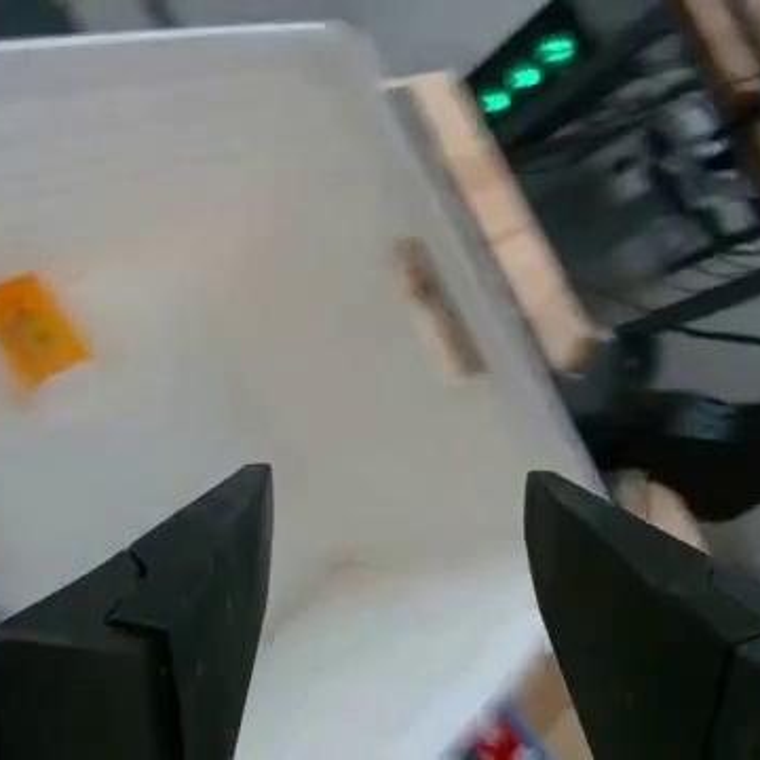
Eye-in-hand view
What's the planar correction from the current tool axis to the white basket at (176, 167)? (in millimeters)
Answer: 105 millimeters left, 40 millimeters up
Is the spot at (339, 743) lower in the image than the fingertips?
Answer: yes
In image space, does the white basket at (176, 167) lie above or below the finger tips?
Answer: above
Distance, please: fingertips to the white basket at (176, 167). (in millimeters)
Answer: roughly 316 millimeters
